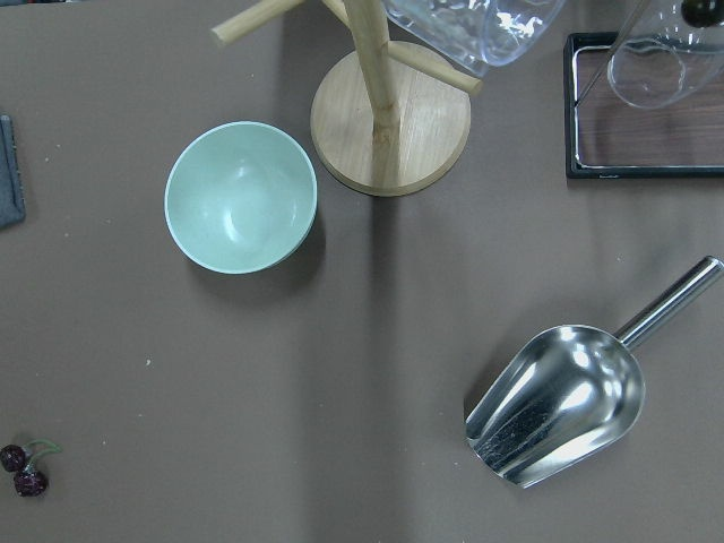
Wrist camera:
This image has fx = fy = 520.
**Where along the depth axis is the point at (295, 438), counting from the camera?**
Along the camera's viewing axis, the point at (295, 438) is 46.7 centimetres out.

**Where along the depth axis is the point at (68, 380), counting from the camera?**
Along the camera's viewing axis, the point at (68, 380) is 50.1 centimetres out.

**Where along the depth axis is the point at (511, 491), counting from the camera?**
Along the camera's viewing axis, the point at (511, 491) is 43.8 centimetres out.

